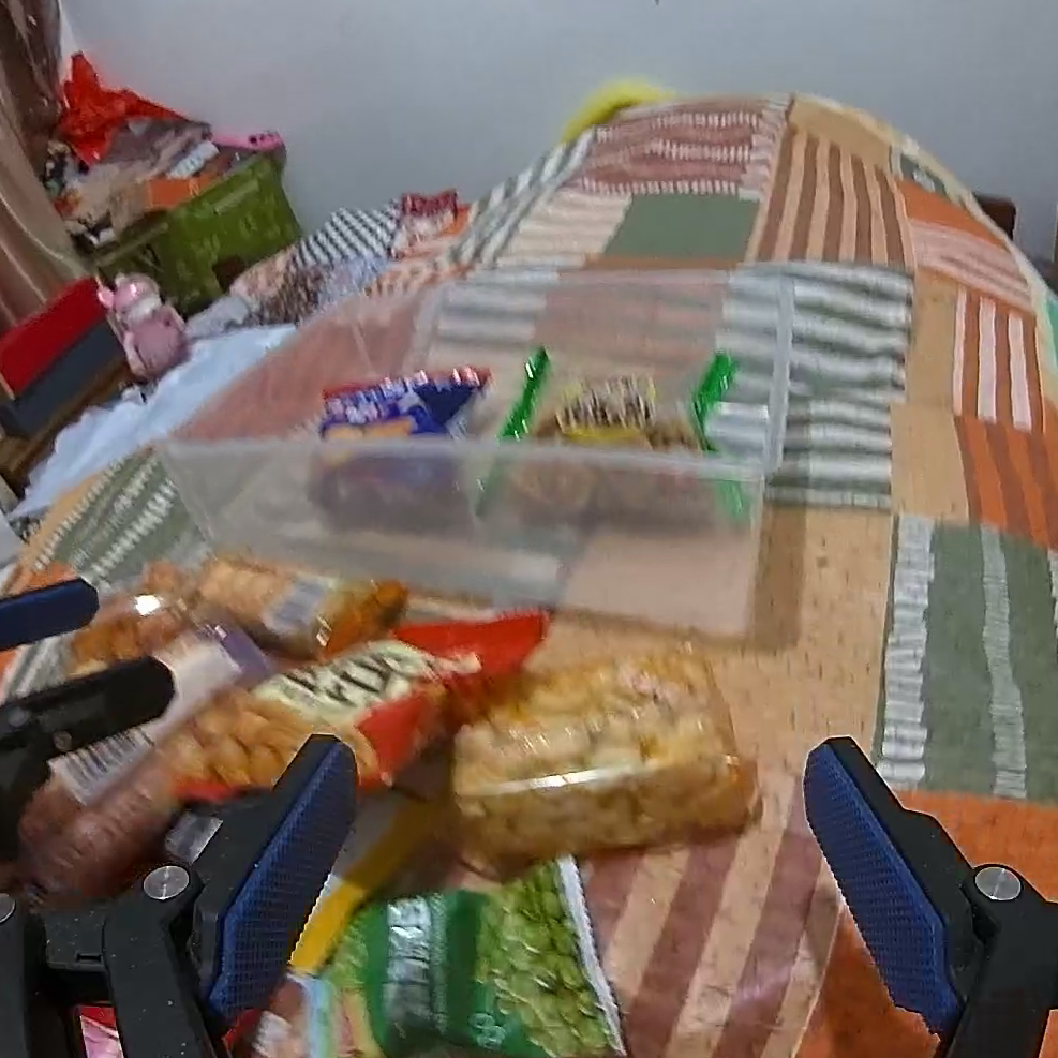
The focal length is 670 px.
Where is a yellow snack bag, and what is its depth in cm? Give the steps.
Position in the image: (608, 758)
Endpoints: (450, 777), (733, 733)
Size in the image = √((733 - 450)² + (777 - 733)²) = 286 px
Physical size ≈ 7.3 cm
Depth = focal length × physical size / size in the image = 670 × 7.3 / 286 = 17.1 cm
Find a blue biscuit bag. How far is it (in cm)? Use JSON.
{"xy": [401, 402], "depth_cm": 29.5}
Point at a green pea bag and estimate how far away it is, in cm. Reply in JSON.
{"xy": [480, 972], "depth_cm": 13.6}
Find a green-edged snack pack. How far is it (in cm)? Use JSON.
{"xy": [616, 411], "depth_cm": 24.6}
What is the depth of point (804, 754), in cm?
18.1
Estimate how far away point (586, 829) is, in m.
0.162
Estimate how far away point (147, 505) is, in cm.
35.3
